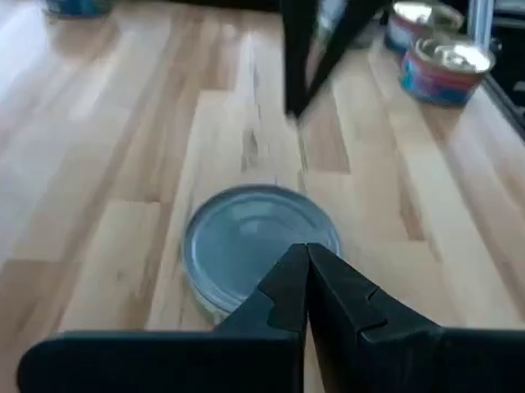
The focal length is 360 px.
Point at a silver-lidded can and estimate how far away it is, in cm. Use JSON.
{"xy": [419, 18], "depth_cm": 41.5}
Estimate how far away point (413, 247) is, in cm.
24.2
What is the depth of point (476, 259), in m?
0.241
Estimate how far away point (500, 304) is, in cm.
22.0
